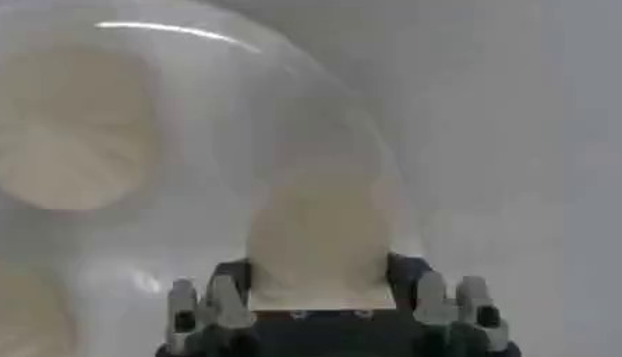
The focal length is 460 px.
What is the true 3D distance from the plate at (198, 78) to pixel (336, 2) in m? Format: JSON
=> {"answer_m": 0.091}
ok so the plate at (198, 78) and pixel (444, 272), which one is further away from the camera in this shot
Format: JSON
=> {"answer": "pixel (444, 272)"}
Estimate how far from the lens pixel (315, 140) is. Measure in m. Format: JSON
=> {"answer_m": 0.243}
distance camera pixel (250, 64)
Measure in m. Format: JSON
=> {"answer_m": 0.231}
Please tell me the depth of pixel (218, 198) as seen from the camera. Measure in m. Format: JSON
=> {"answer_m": 0.236}
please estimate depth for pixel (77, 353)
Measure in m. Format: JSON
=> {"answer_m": 0.221}
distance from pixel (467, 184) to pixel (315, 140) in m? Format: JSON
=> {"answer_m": 0.100}
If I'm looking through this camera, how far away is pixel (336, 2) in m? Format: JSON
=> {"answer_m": 0.255}
